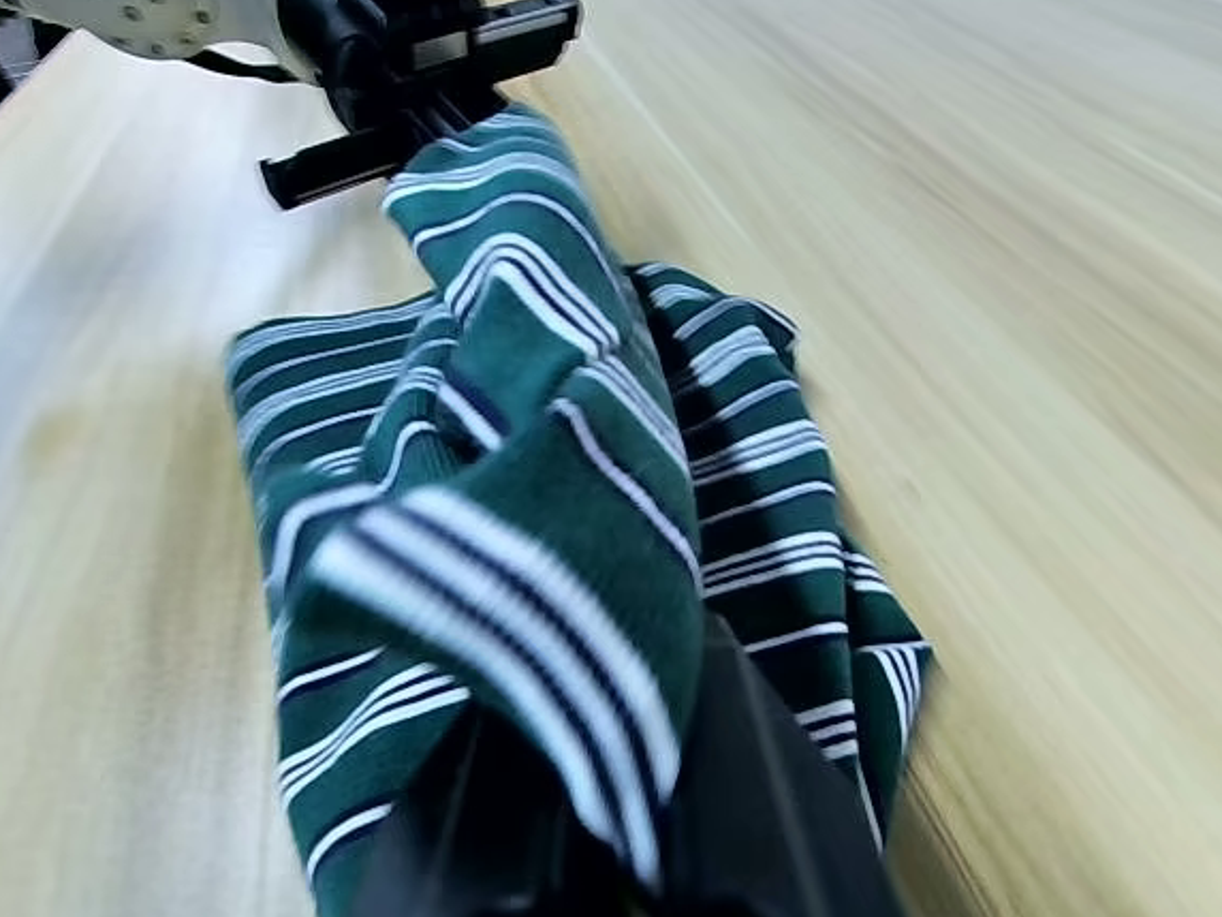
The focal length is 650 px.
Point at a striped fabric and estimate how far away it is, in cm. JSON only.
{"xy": [541, 518], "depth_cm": 6.3}
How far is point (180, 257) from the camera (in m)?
0.310
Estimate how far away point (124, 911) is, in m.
0.142
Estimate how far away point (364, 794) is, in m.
0.124
